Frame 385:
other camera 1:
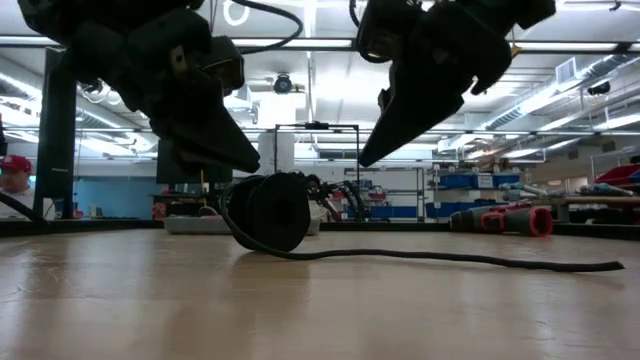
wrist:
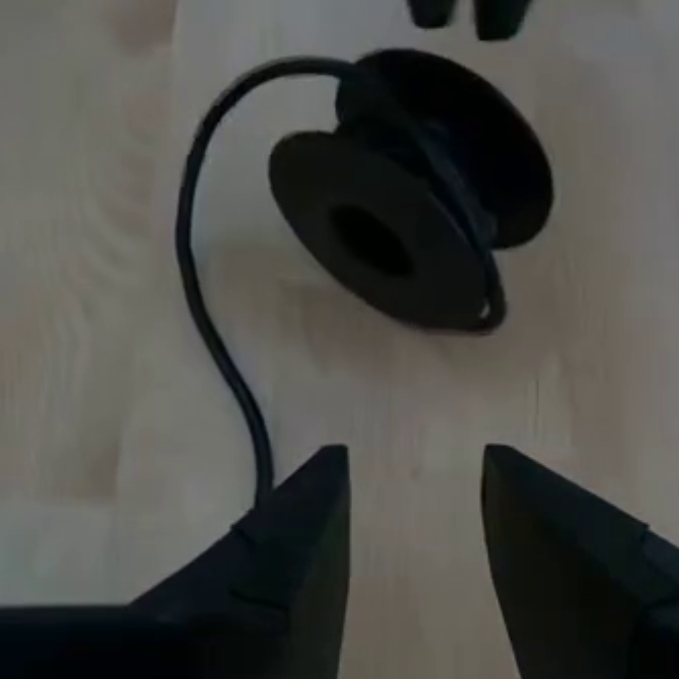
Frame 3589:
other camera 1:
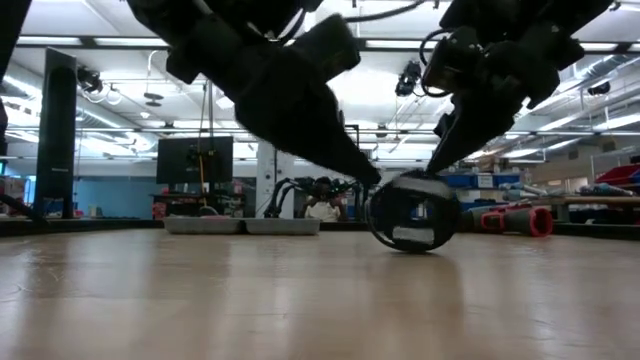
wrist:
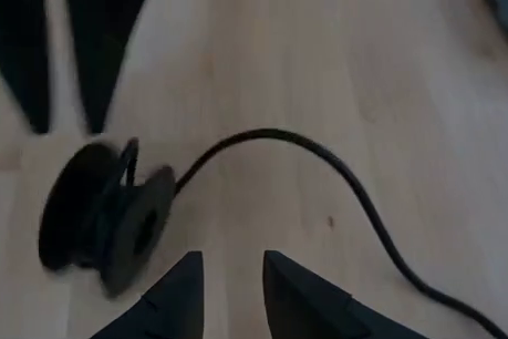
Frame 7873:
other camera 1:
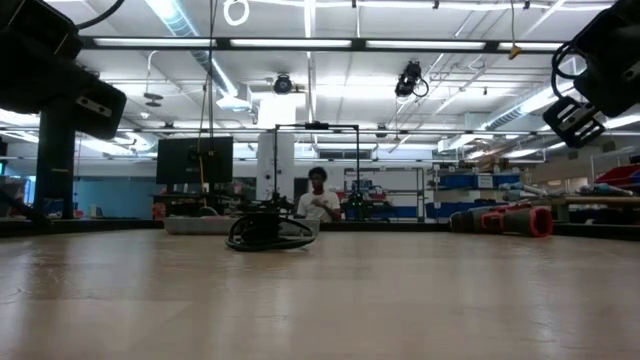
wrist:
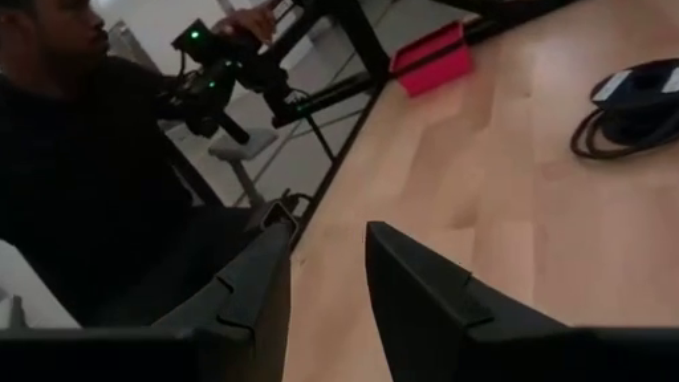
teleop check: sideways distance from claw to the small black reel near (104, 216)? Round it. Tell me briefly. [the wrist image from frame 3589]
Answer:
It comes to 5 cm left.
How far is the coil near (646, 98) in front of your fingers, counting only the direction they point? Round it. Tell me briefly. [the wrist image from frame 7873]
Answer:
21 cm.
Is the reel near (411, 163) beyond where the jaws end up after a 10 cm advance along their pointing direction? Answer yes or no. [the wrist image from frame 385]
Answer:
no
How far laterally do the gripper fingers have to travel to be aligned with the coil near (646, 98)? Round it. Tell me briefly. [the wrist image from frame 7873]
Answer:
That's 24 cm right.
